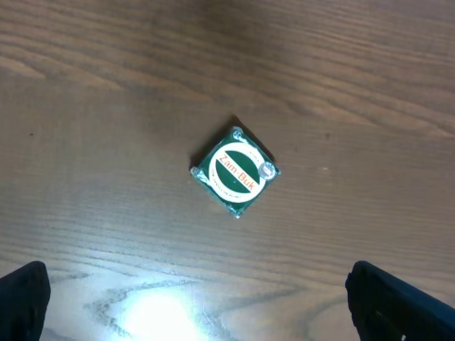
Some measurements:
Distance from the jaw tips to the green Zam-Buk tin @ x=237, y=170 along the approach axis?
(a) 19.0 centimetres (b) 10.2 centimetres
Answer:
a
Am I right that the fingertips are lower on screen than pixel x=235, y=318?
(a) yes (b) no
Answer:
b
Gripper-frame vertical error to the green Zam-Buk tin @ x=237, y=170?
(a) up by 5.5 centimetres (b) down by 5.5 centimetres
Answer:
b
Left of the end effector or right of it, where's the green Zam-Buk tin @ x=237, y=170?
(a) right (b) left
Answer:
a
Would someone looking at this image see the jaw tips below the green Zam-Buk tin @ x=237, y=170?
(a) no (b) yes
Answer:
b
